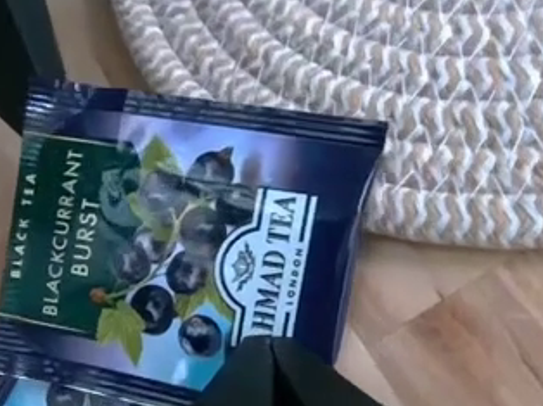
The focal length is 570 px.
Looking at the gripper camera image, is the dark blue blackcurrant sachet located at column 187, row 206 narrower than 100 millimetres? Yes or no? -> yes
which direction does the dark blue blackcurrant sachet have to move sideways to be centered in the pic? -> right
